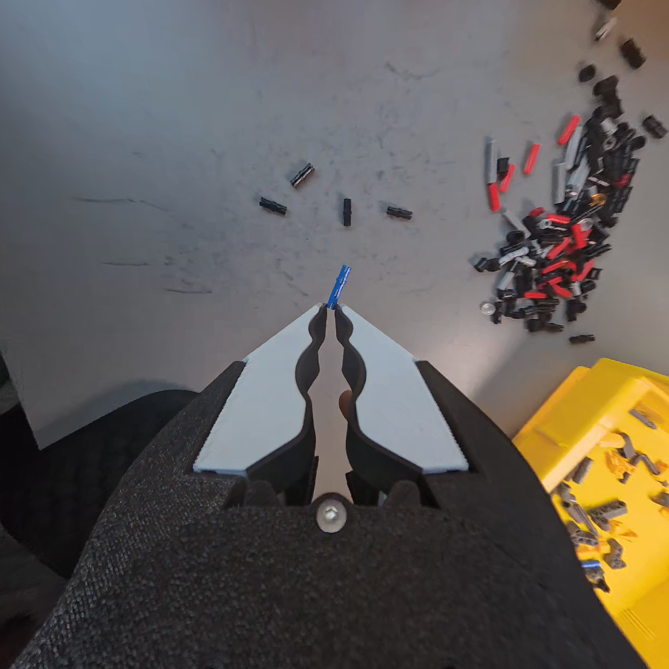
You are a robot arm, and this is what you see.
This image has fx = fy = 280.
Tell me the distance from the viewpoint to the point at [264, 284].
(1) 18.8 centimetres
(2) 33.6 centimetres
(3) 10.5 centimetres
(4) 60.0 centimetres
1
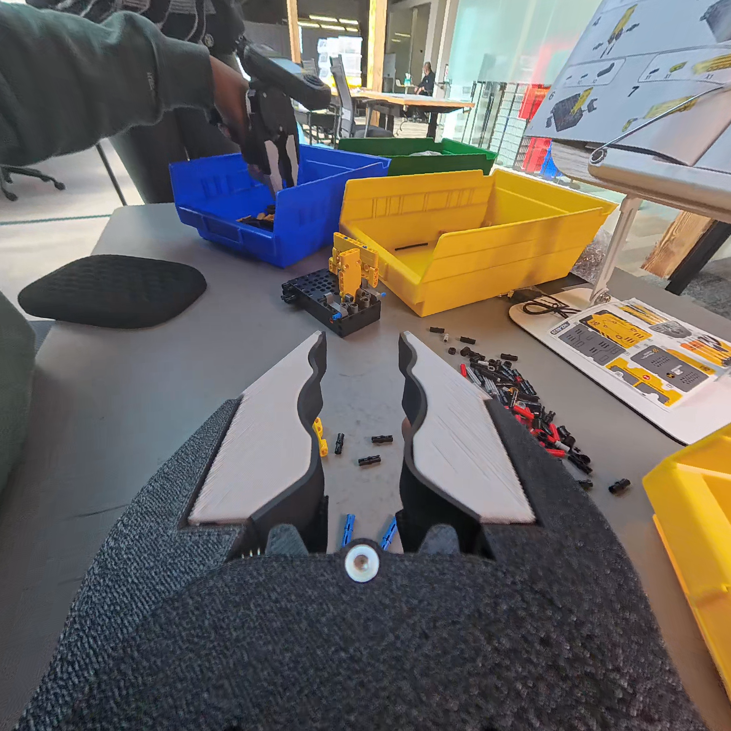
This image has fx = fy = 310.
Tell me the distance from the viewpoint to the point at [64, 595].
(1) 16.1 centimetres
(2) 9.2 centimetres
1
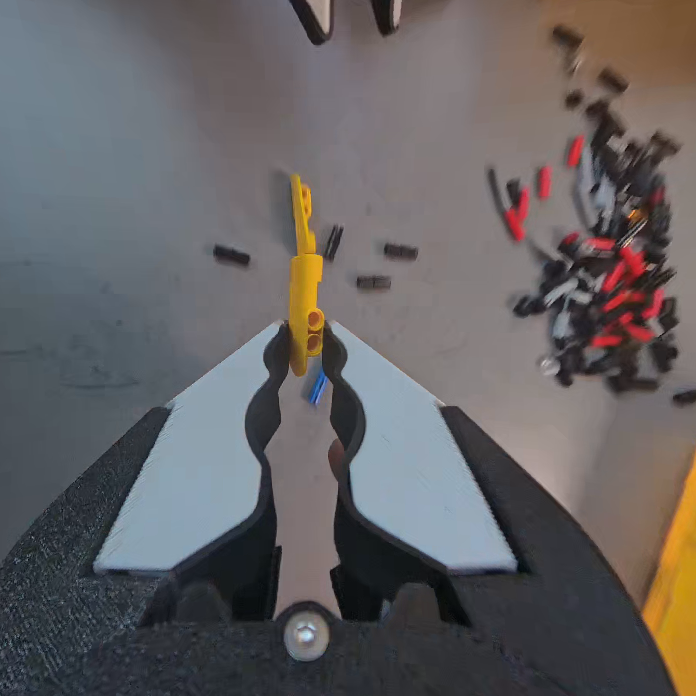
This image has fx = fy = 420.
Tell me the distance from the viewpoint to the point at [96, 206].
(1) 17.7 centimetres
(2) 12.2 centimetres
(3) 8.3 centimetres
1
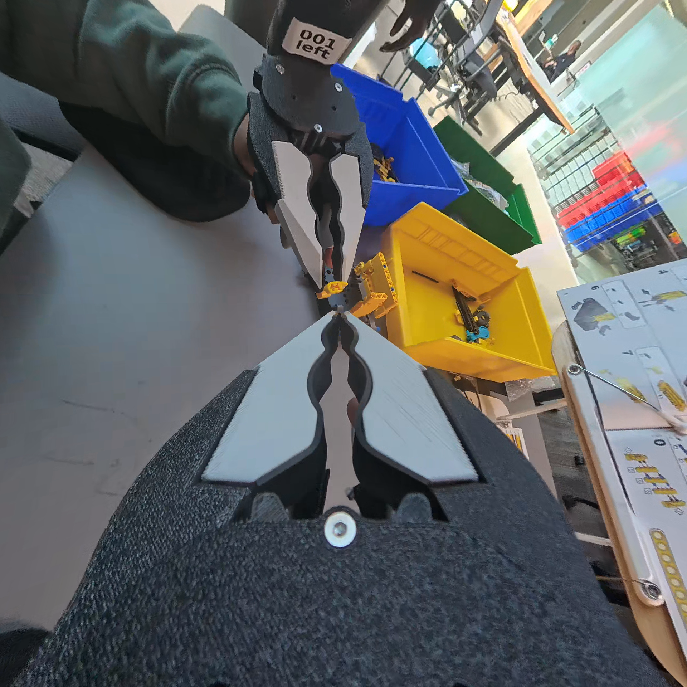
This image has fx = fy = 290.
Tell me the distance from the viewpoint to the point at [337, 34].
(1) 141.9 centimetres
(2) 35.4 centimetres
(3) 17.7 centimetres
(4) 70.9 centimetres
3
